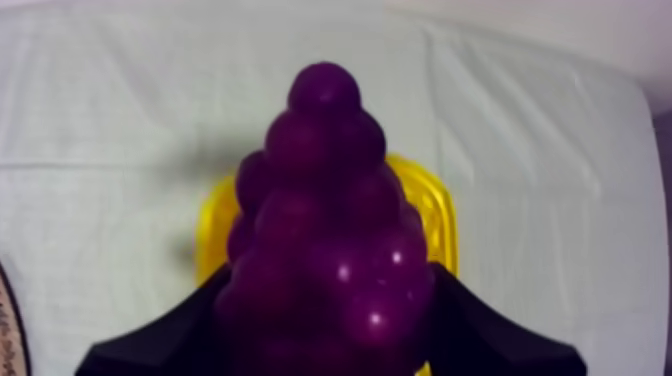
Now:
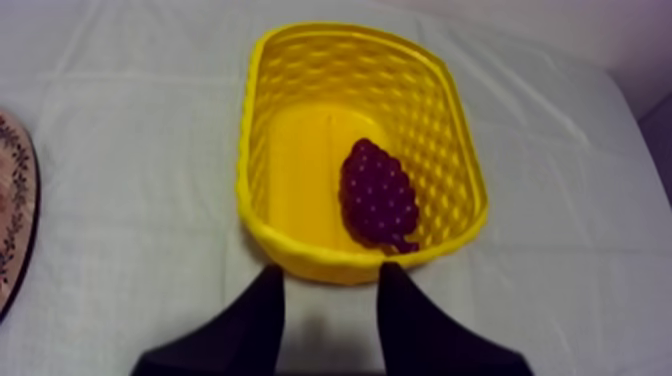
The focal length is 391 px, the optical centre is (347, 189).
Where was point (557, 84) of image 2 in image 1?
[581, 111]
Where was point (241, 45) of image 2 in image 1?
[197, 101]
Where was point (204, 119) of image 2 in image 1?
[163, 223]
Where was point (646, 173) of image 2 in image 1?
[652, 214]
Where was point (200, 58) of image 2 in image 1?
[149, 128]
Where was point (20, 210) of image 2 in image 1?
[8, 338]
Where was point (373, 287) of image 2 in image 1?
out of view
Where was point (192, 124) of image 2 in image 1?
[151, 230]
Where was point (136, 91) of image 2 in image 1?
[84, 184]
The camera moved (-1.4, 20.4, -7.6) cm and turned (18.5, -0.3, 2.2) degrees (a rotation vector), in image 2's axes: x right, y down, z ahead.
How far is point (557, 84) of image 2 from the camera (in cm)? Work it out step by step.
Match in image 1: (581, 111)
Lens distortion: too large to triangulate
Estimated depth: about 55.6 cm
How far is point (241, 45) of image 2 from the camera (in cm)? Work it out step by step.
Match in image 1: (197, 101)
Lens distortion: too large to triangulate
Estimated depth: about 42.3 cm
